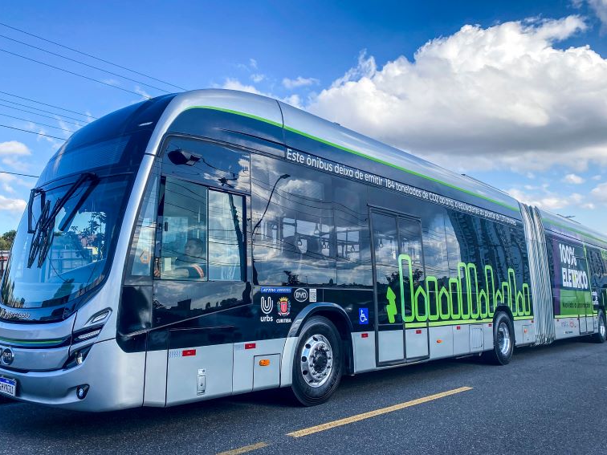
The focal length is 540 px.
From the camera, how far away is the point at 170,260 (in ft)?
17.3

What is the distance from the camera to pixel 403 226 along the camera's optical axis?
8752 millimetres

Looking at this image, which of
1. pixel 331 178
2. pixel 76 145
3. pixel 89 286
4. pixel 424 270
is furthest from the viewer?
pixel 424 270

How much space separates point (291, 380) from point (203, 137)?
9.65 feet

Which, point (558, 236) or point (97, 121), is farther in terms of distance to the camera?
point (558, 236)

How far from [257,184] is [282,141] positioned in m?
0.79

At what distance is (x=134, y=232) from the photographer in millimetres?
5053

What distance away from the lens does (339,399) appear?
23.8 feet

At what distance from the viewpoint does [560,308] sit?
47.5 ft

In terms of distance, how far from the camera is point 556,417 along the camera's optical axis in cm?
638

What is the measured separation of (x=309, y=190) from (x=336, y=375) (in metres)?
2.41

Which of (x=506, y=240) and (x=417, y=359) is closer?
(x=417, y=359)

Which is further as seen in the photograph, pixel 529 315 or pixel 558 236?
pixel 558 236

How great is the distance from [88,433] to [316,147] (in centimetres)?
434

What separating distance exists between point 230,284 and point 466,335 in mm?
5883

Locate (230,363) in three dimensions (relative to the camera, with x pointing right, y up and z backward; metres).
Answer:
(-0.75, -1.41, -5.61)

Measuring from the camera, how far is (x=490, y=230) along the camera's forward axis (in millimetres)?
11688

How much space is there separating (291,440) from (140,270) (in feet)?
7.06

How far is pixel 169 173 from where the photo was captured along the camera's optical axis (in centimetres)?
540

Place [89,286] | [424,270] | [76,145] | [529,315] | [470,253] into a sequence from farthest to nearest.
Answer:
1. [529,315]
2. [470,253]
3. [424,270]
4. [76,145]
5. [89,286]

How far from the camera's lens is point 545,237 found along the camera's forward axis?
14.5 metres

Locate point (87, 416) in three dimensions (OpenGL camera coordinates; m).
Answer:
(-2.44, -2.14, -6.12)

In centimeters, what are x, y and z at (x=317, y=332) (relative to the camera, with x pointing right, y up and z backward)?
(18, -132, -682)
